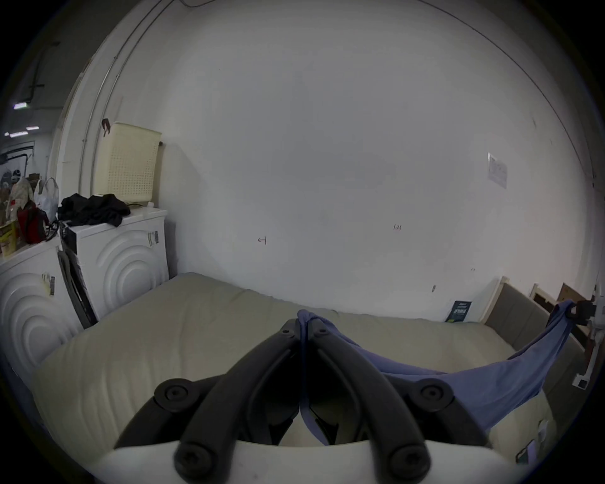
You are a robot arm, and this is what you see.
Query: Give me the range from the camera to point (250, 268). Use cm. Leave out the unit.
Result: 95.2
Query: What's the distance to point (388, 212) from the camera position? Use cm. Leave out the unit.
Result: 77.5
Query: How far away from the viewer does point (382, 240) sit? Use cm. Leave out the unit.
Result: 80.9
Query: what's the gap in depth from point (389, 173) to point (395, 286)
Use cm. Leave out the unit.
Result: 11.8
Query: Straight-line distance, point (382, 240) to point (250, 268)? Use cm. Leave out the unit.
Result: 70.5
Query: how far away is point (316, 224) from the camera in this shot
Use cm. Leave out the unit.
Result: 84.2
